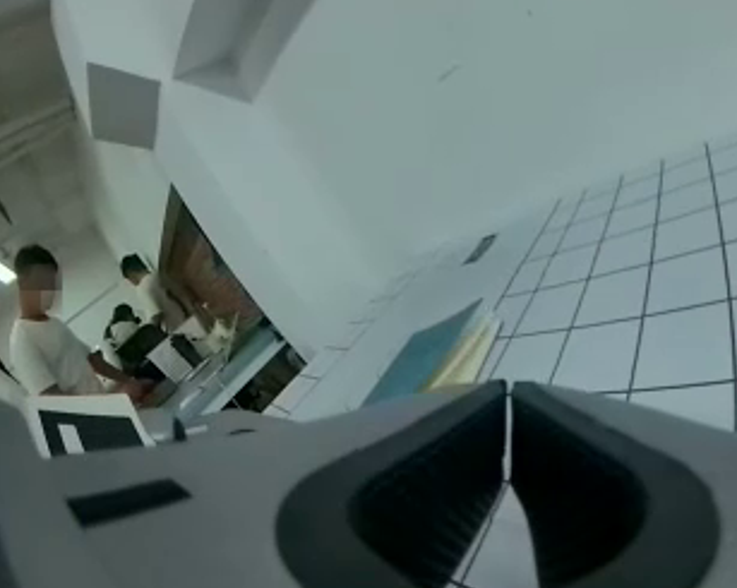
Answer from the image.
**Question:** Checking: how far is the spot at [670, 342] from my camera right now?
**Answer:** 187mm.

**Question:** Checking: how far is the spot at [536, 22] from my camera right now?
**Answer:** 373mm.

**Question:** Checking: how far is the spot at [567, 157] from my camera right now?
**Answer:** 472mm.

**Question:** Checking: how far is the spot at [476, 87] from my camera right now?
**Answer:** 503mm.

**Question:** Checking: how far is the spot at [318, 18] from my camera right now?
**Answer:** 632mm.

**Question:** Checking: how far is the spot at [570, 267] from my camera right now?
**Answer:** 350mm.

